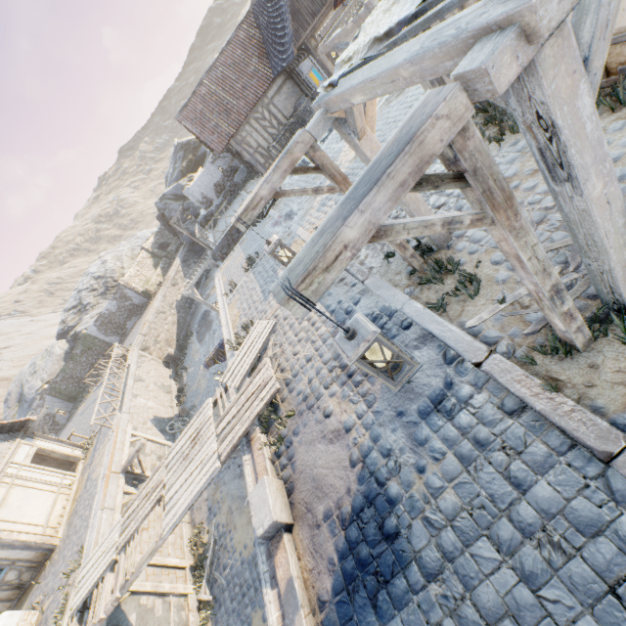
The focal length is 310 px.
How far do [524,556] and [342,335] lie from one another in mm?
2672

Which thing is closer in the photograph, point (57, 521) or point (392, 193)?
point (392, 193)

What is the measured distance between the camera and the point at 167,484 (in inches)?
301

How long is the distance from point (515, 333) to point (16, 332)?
338 feet

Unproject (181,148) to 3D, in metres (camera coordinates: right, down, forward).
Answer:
(-15.85, -19.86, 37.72)

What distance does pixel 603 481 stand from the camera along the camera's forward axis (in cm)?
262

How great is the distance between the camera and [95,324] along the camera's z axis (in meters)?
29.7

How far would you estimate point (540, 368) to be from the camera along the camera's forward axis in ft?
11.1

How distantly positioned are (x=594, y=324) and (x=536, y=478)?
1684 mm

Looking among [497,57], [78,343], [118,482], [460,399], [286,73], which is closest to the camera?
[497,57]

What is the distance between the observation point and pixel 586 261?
280cm

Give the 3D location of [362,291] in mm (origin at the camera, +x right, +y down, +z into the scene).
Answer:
(1016, -433, 6438)

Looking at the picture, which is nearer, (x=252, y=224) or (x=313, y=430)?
(x=313, y=430)

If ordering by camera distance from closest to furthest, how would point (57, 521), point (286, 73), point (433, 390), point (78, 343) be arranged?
1. point (433, 390)
2. point (57, 521)
3. point (286, 73)
4. point (78, 343)

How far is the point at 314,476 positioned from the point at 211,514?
9.34 meters

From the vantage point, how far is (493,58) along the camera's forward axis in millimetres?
1570

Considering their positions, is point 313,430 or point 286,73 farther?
point 286,73

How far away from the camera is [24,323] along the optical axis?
79.8 meters

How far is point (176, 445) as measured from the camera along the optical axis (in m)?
8.53

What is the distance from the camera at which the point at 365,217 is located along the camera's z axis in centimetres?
176

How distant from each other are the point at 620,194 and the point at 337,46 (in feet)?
29.3

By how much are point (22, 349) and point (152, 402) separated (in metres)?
59.1

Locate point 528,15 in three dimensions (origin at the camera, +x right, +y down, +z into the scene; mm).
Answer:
(1023, -1412, 1484)
